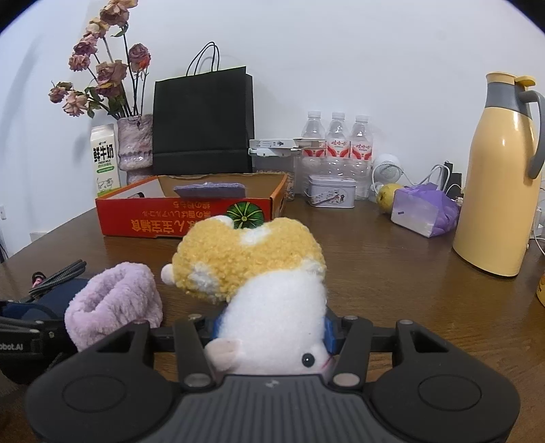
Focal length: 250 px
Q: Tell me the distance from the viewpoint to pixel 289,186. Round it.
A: I'd say 23 inches.
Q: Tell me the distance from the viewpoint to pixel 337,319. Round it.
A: I'd say 4 inches.
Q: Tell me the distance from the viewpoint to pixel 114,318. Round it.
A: I'd say 6 inches.
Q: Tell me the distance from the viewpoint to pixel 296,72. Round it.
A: I'd say 22 inches.
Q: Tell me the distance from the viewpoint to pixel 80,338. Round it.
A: I'd say 5 inches.
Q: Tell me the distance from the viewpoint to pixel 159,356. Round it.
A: I'd say 6 inches.
